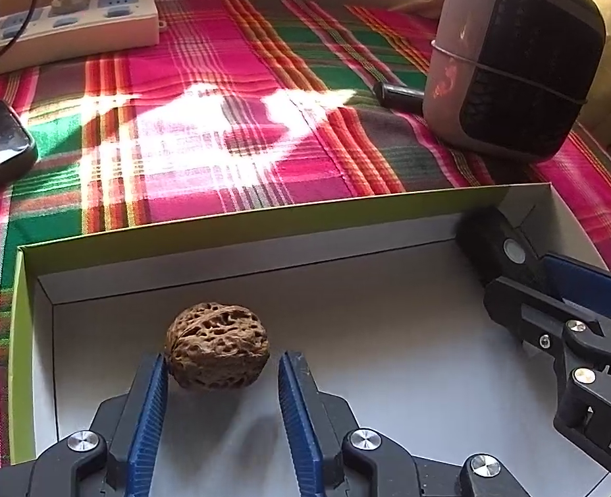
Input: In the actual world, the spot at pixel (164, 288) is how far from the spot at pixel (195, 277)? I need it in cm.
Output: ~1.2 centimetres
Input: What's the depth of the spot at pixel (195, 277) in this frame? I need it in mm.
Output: 142 millimetres, roughly.
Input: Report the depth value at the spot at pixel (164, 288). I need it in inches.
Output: I'd estimate 5.5 inches.
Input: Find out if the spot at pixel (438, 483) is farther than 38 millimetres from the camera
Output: yes
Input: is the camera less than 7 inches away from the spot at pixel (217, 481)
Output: yes
